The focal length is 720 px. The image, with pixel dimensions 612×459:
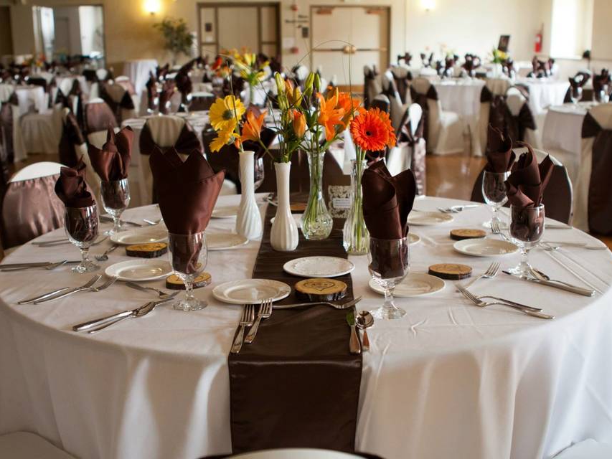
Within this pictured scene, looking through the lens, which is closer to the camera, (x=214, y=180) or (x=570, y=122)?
(x=214, y=180)

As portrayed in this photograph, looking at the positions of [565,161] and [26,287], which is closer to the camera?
[26,287]

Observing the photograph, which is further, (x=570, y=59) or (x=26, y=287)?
(x=570, y=59)

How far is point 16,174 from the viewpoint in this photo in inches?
109

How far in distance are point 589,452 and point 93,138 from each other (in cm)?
496

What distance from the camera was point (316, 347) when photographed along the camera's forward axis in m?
1.45

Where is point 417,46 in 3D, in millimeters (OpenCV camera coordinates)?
(2841, -4664, 18487)

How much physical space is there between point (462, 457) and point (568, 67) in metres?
16.3

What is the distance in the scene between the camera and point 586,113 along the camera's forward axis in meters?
5.30

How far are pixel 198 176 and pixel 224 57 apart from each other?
631mm

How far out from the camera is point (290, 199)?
2.92m

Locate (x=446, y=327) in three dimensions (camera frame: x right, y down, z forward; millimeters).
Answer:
(296, 206, 1525)

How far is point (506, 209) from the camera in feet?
8.57

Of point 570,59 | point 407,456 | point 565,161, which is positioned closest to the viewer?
point 407,456

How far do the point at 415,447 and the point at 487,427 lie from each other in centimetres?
15

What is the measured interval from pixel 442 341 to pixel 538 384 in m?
0.25

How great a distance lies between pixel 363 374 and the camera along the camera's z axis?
1401mm

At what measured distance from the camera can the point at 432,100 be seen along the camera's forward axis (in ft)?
30.7

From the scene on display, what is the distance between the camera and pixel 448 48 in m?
18.5

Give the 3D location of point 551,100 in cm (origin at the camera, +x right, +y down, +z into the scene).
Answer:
(346, -183, 1020)

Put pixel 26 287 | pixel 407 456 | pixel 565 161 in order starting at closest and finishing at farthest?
pixel 407 456
pixel 26 287
pixel 565 161

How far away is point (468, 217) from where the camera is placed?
99.6 inches

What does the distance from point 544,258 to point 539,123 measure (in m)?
7.02
